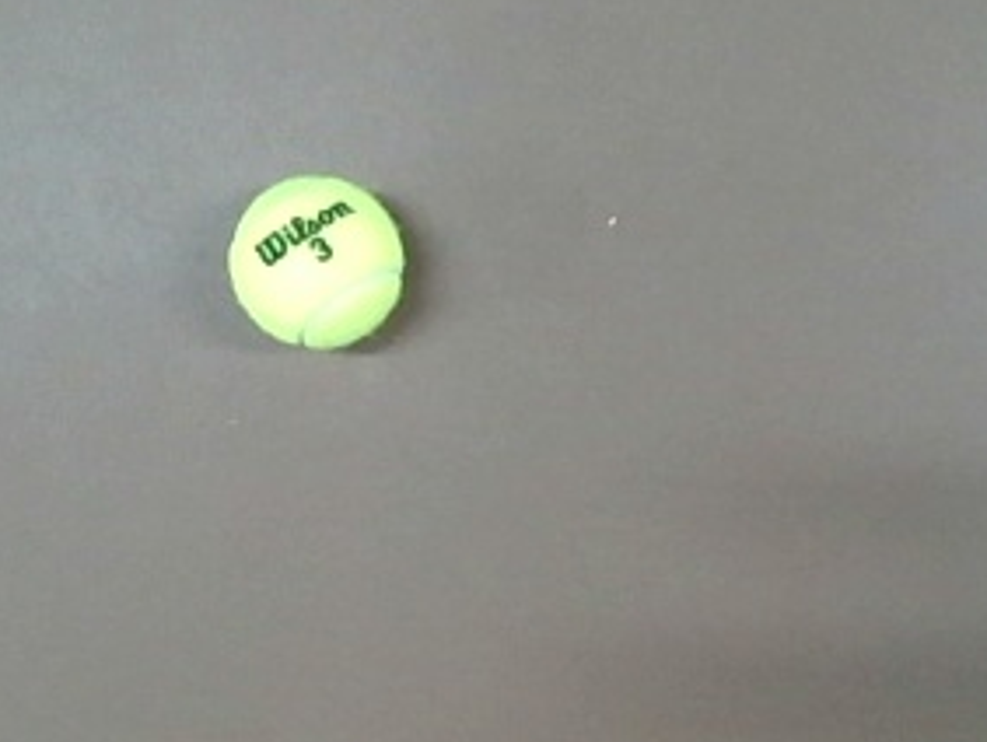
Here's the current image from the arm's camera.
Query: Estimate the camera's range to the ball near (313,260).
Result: 20.3 in
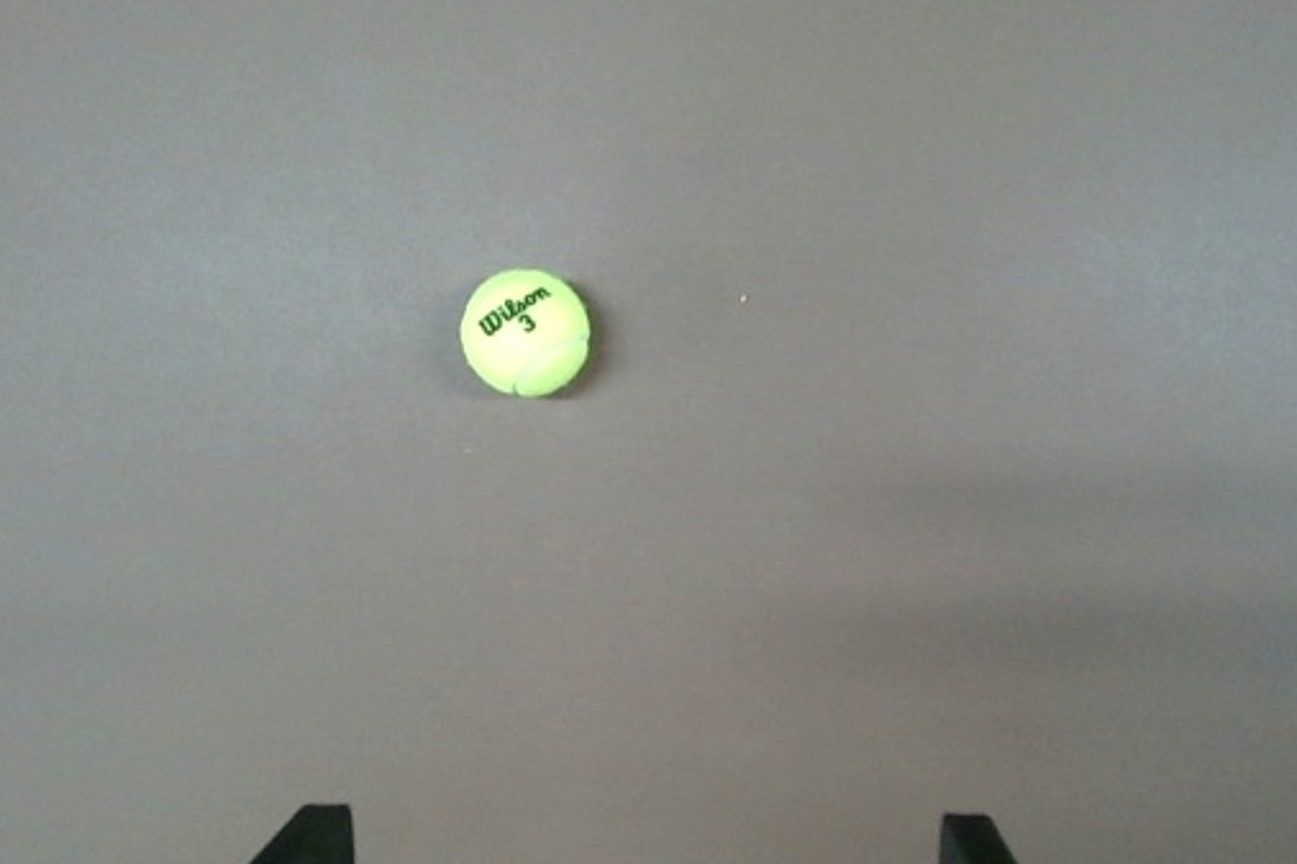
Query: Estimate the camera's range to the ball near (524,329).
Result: 20.2 in
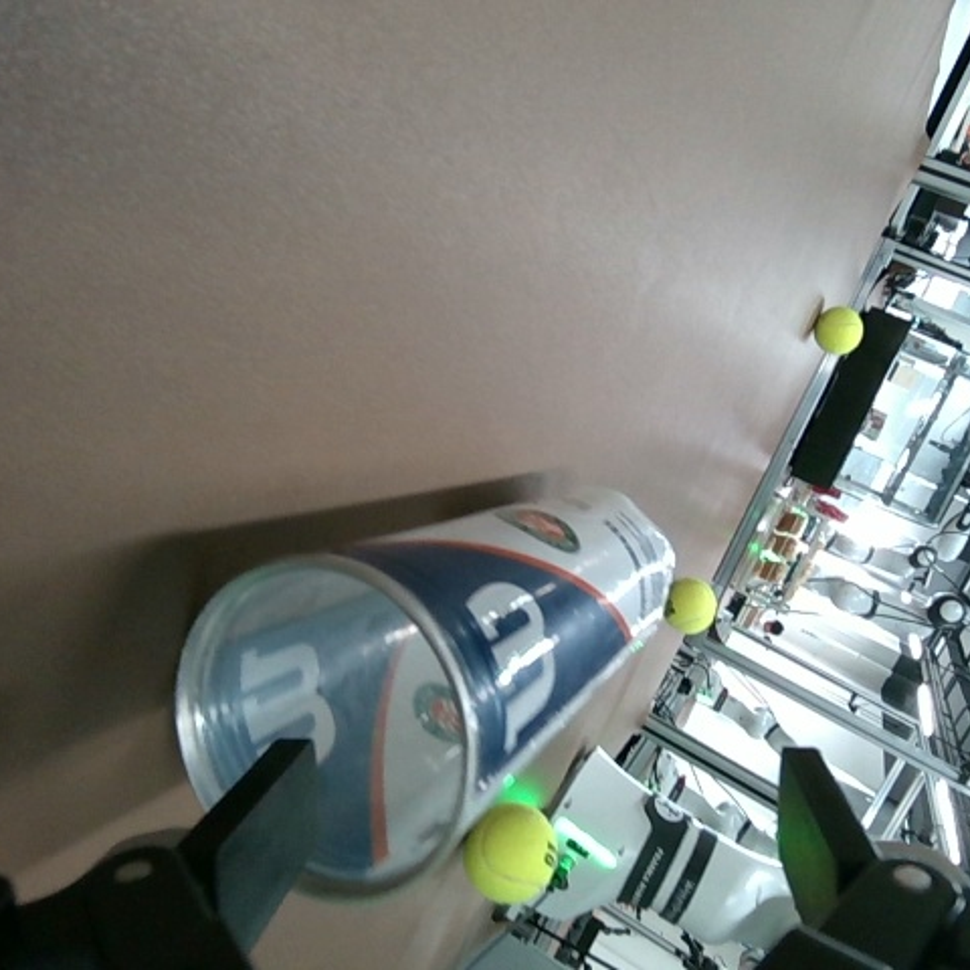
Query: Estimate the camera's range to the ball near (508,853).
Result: 21.3 in
